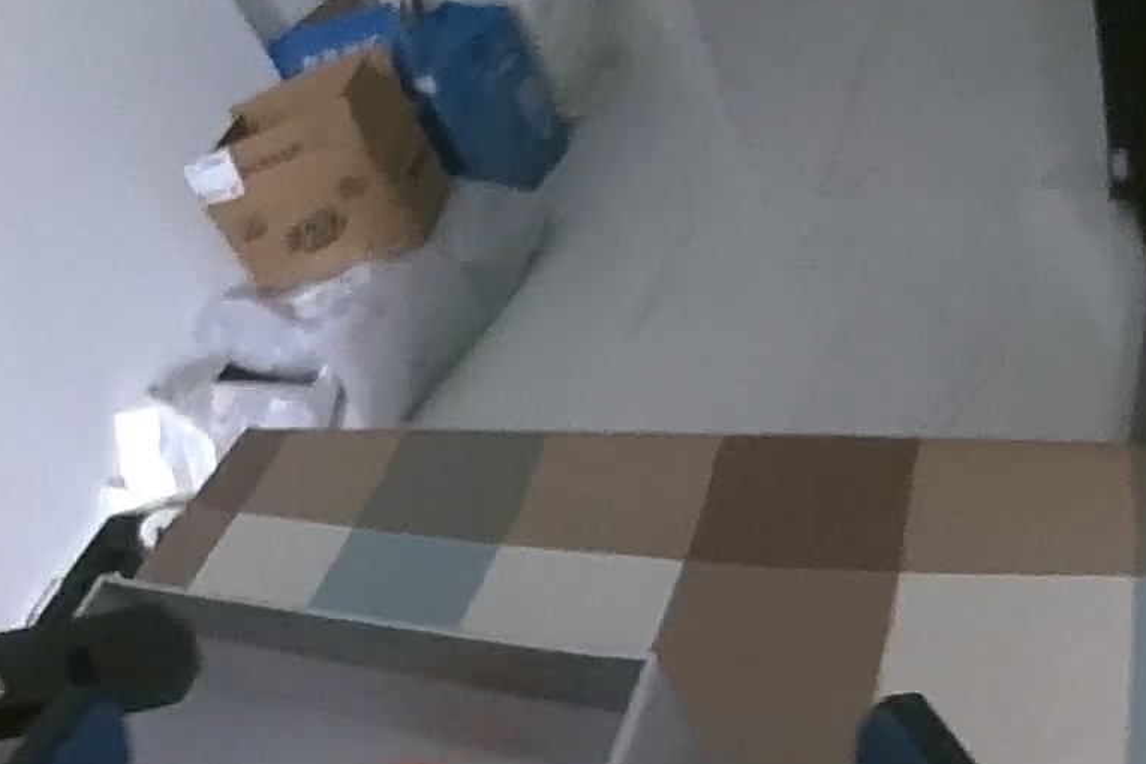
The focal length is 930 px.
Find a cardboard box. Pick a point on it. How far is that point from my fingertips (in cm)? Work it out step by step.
Where the fingertips would meet: at (504, 693), depth ≈ 12.9 cm
Cardboard box: at (325, 177), depth ≈ 109.6 cm
Ahead = object depth - fingertip depth = 109.6 - 12.9 = 96.7 cm
Right of the fingertips ≈ -21.2 cm
Down from the fingertips ≈ -35.8 cm
Distance = sqrt(ahead^2 + right^2 + down^2) = sqrt(96.7^2 + (-21.2)^2 + (-35.8)^2) = 105.3 cm
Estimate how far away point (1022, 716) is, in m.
0.181
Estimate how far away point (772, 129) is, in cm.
127.4
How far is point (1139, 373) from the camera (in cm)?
70.0
